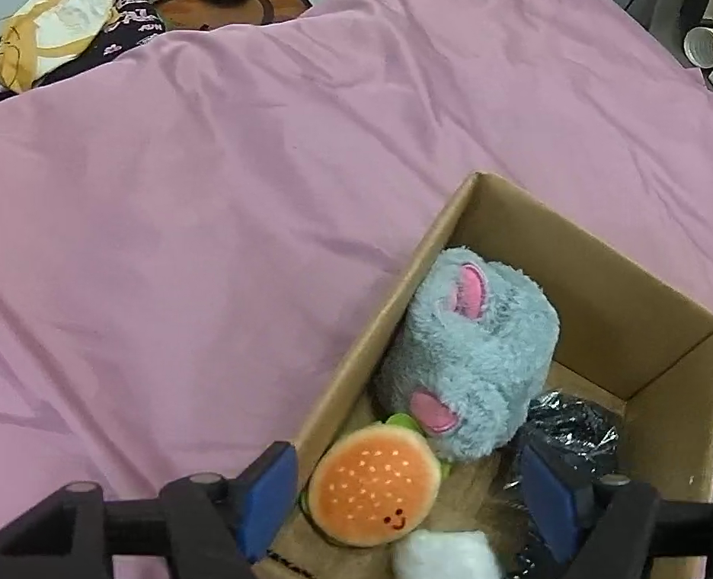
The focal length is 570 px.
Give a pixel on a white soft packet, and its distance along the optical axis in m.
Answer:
[446, 568], 0.208 m

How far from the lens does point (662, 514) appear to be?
0.08 meters

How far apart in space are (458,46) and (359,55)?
3.67 inches

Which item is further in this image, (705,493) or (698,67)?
(698,67)

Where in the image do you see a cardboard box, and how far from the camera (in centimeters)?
(602,283), 26.1 centimeters

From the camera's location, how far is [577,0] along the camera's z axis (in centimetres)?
54.6

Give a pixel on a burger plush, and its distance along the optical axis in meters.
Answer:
(372, 484), 0.220 meters

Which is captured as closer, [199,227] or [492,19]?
[199,227]

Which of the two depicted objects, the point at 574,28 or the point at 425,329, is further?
the point at 574,28

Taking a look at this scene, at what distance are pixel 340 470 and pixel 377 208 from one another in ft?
0.56

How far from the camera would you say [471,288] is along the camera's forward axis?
9.98 inches

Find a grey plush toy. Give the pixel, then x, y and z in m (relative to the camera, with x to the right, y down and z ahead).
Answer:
(465, 359), at (0.044, 0.028, 0.226)

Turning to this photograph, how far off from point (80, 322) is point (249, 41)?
9.33 inches

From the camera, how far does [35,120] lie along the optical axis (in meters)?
0.32

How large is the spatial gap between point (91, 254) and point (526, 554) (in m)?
0.27

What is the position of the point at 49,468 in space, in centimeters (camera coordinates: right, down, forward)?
(-14.9, 8.3, 23.5)

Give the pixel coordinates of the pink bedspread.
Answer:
(190, 191)

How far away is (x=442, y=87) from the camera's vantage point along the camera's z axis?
1.332ft

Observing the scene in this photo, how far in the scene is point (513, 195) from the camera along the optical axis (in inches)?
10.20

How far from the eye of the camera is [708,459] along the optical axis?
194 mm

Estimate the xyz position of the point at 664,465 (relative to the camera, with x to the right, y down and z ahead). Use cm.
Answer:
(14.1, 8.0, 22.5)

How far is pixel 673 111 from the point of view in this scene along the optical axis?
47.4cm
